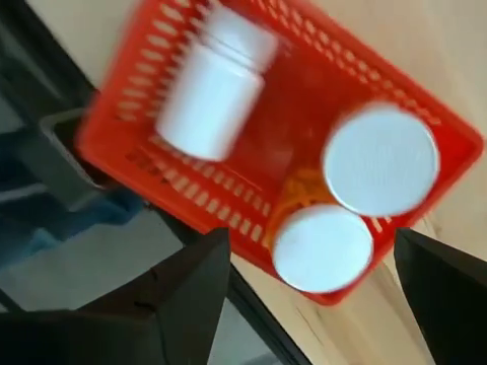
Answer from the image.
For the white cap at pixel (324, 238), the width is 4.4 centimeters.
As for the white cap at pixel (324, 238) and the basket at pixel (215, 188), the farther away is the basket.
